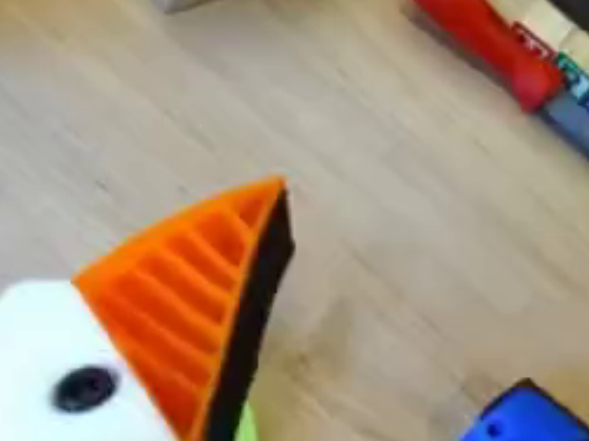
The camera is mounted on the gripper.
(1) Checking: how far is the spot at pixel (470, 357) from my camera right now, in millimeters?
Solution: It's 384 millimeters away.
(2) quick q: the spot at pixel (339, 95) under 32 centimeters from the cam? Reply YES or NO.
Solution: NO
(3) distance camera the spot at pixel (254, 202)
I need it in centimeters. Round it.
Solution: The spot at pixel (254, 202) sits about 17 centimeters away.
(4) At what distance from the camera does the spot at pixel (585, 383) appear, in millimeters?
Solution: Maybe 396 millimeters.
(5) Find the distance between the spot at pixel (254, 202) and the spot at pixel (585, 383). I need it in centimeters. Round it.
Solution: Approximately 28 centimeters.
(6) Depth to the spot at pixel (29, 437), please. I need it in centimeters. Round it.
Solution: 12 centimeters or so.
